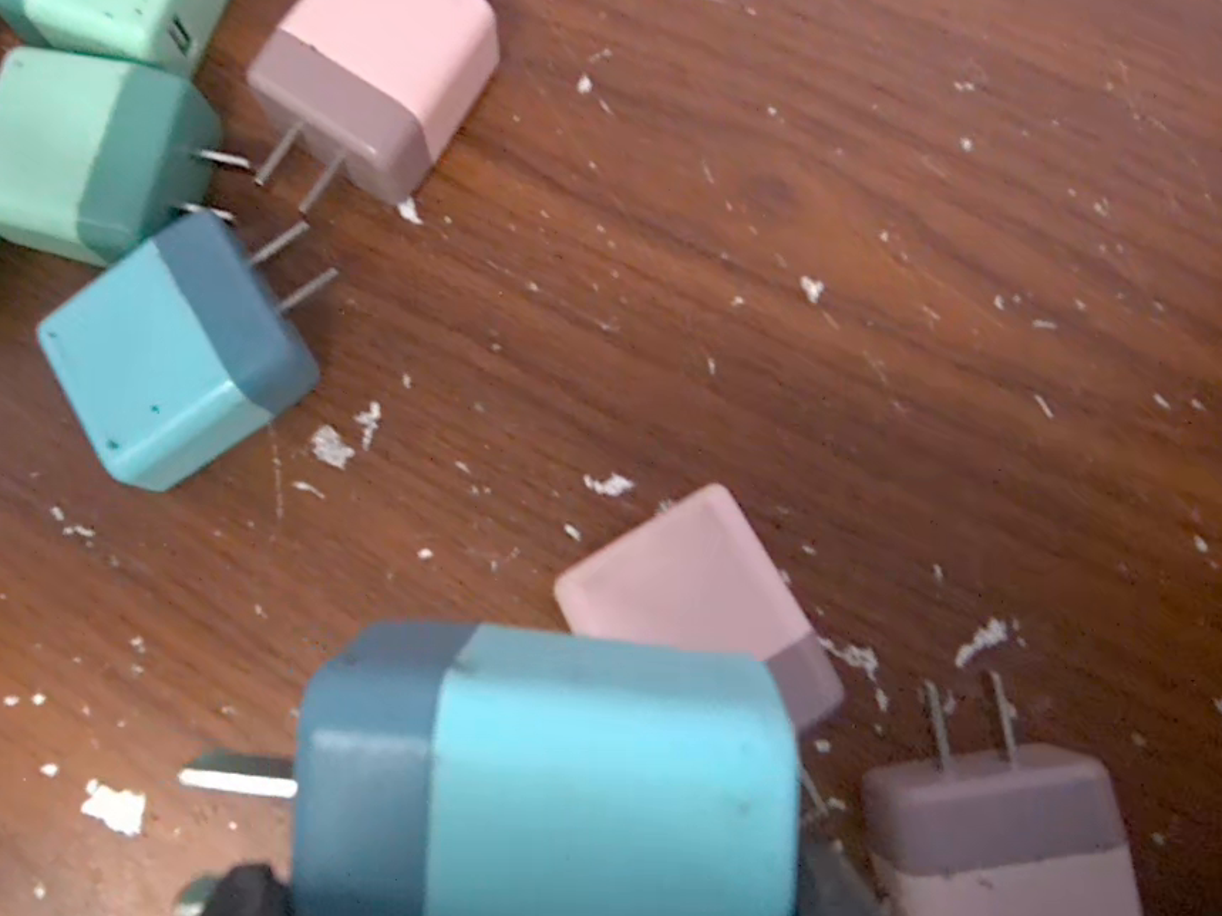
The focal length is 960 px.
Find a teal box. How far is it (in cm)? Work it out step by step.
Location: (172, 350)
Edge pixels: (77, 417), (269, 292)
Size in the image = √((269 − 77)² + (417 − 292)²) = 229 px
Actual size ≈ 5.1 cm
Depth = focal length × actual size / size in the image = 960 × 5.1 / 229 = 21.4 cm
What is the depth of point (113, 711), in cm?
22.3
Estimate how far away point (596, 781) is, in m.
0.096
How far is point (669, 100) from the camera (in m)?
0.257
